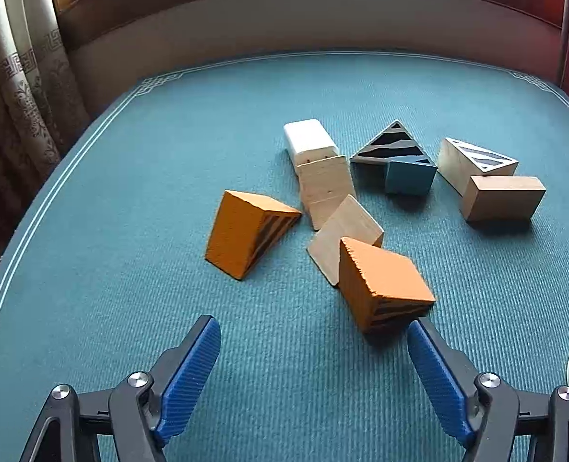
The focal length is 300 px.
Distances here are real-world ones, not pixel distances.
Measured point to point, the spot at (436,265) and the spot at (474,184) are 5.4 cm apart.
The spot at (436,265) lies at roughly 14.3 cm from the camera.
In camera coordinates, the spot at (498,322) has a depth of 11.5 cm.
